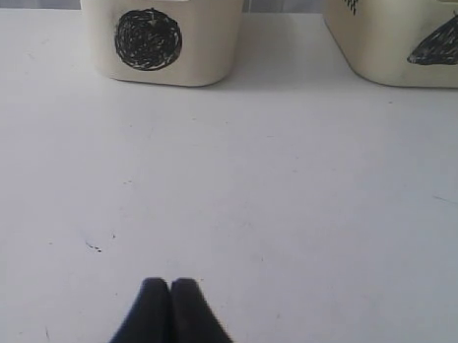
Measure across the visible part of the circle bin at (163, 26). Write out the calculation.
Real size ~ 14.9 cm
Edge pixels: (87, 27), (238, 27)
Size in pixels = 238 - 87 = 151 px
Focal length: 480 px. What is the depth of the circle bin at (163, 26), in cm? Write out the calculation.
Depth = focal length * real size / size in pixels = 480 * 14.9 / 151 = 47.4 cm
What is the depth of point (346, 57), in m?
0.563
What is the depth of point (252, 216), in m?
0.357
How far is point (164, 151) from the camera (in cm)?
42.0
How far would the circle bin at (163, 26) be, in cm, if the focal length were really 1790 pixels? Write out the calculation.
Depth = focal length * real size / size in pixels = 1790 * 14.9 / 151 = 176.6 cm
